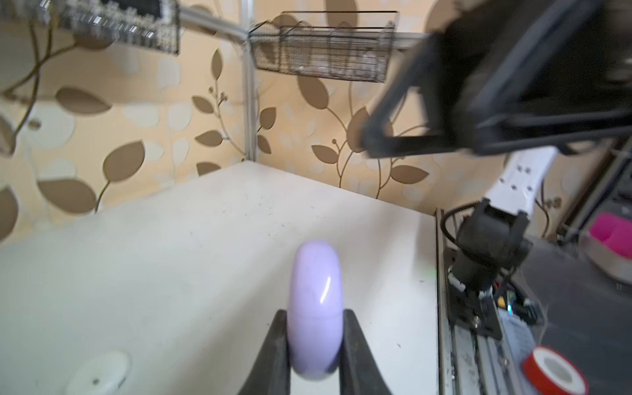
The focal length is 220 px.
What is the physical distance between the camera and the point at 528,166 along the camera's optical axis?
1.126 ft

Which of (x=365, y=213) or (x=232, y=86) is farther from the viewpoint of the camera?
(x=232, y=86)

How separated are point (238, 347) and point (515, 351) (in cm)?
37.1

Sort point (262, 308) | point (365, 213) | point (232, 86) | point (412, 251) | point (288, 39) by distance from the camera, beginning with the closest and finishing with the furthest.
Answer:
point (262, 308) → point (412, 251) → point (365, 213) → point (288, 39) → point (232, 86)

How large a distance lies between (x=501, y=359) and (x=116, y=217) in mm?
728

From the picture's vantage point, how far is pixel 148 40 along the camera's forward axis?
38.9 cm

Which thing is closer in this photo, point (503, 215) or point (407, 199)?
point (503, 215)

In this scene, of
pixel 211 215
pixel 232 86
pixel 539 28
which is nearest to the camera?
pixel 539 28

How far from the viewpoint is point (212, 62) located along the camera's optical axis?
0.68m

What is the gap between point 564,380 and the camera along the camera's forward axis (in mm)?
252

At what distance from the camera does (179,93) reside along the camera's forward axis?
2.013 ft

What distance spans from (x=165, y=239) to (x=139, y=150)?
0.896ft

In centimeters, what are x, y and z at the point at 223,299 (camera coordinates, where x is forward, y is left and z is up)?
(33.3, 13.9, -14.5)

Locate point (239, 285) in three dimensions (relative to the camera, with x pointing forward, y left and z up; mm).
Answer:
(357, 123, -134)

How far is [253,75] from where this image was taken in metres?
0.80

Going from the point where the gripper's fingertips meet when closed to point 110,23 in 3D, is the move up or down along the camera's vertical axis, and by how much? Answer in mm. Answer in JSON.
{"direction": "up", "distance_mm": 302}

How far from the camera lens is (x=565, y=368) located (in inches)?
10.36

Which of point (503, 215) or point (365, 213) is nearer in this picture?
point (503, 215)

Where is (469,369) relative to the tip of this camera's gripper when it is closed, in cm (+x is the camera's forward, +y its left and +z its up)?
(18.2, -19.5, -15.3)

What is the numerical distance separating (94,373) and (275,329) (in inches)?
12.09

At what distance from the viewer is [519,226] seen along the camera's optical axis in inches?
12.58

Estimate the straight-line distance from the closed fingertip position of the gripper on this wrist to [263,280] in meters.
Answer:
0.30

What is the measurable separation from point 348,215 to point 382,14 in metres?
0.50

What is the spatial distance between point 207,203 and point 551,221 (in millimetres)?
885

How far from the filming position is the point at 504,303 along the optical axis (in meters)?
0.37

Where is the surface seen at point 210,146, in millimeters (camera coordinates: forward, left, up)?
(745, 354, 160)

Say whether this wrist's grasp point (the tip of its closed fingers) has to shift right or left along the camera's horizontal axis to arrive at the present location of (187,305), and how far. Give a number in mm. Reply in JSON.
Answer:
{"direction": "left", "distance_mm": 184}
